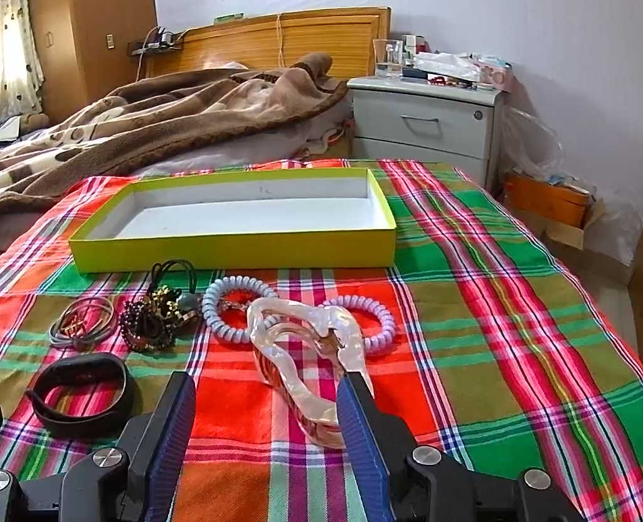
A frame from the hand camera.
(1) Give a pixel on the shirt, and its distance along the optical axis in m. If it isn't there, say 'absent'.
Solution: absent
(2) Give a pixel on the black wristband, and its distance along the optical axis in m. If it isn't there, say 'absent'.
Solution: (84, 391), 0.189 meters
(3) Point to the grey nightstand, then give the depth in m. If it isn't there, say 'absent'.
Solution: (425, 122), 0.941 meters
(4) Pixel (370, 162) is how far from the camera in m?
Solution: Approximately 0.537 meters.
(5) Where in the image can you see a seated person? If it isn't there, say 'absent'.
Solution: absent
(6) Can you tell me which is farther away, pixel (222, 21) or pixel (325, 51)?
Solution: Pixel (222, 21).
